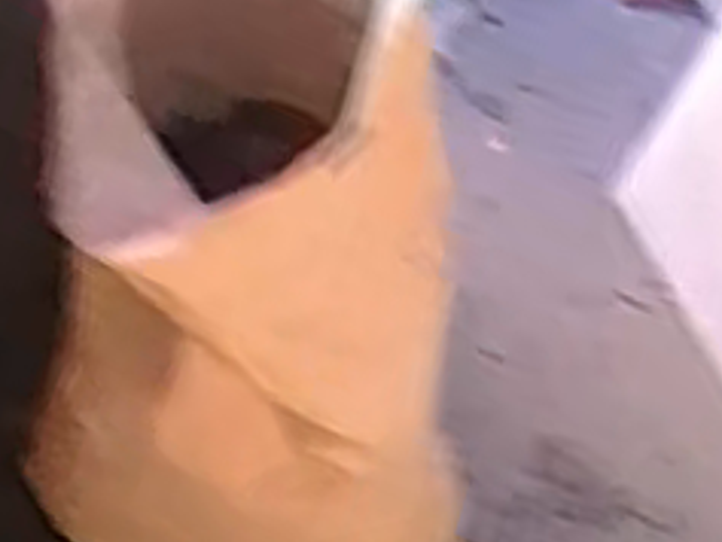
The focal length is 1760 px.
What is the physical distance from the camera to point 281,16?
1.511 metres

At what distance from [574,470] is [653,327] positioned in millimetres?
215

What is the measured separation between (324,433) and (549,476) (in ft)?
1.608

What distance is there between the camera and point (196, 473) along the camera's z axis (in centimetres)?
140.7

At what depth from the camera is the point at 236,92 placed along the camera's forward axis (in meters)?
1.594

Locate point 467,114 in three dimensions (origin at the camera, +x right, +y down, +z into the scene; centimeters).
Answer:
(12.9, -18.9, 212.5)

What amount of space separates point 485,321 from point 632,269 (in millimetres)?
191

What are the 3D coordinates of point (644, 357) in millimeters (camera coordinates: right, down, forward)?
(296, 90, 1858)

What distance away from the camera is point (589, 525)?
5.609 feet

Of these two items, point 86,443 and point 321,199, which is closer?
point 321,199

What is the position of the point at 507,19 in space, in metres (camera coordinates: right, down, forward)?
(0.199, -0.342, 2.394)

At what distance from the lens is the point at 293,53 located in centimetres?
152.7

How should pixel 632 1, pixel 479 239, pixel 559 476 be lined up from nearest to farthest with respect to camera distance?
pixel 559 476 < pixel 479 239 < pixel 632 1

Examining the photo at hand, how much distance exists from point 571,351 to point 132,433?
1.906 ft

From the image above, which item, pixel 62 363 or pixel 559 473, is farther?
pixel 559 473

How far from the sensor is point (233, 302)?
1231mm

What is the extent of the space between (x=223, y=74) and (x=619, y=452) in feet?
1.811

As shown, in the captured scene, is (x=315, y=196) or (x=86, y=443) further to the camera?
(x=86, y=443)

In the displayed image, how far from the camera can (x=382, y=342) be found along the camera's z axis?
52.62 inches

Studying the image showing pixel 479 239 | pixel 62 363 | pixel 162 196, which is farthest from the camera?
pixel 479 239

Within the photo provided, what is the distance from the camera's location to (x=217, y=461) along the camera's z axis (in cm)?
137.2

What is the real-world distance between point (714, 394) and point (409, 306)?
22.86 inches

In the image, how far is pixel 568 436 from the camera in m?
1.786
